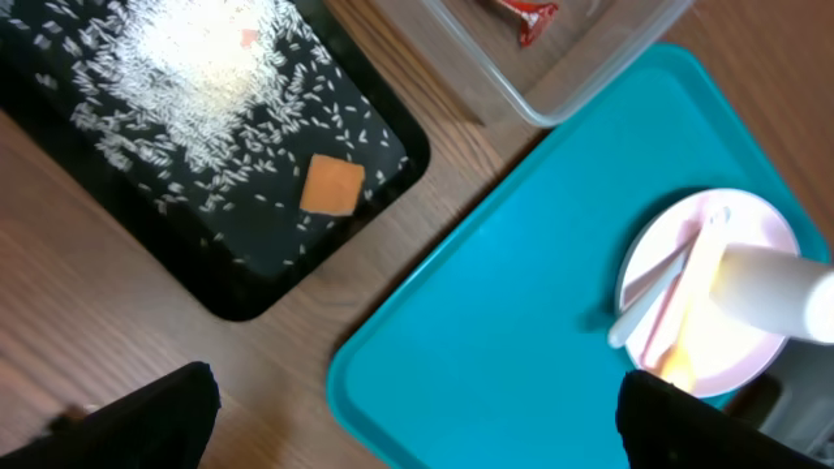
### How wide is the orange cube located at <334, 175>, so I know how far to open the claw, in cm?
about 3.6 cm

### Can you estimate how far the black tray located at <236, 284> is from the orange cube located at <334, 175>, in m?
about 0.110 m

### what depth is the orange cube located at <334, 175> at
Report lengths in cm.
about 29.4 cm

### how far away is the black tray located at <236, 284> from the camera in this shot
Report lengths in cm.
about 31.1 cm

